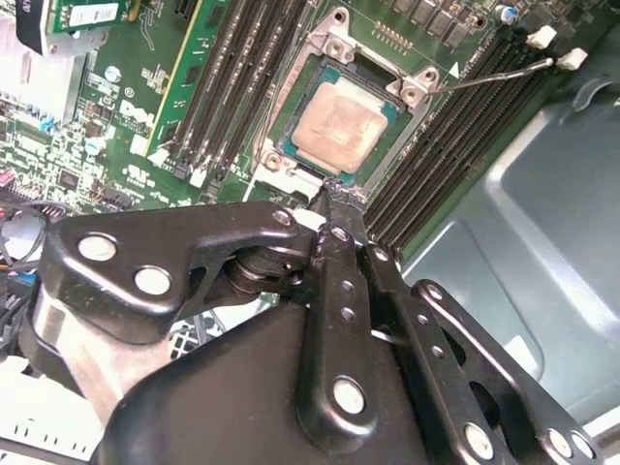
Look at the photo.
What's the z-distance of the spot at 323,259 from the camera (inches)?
4.0 inches

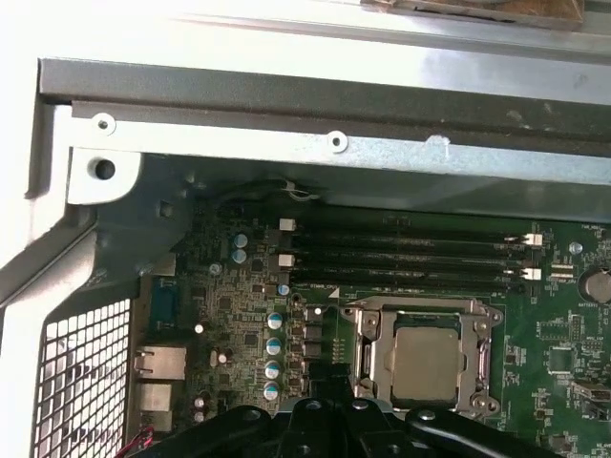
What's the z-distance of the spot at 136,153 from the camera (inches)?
3.2 inches

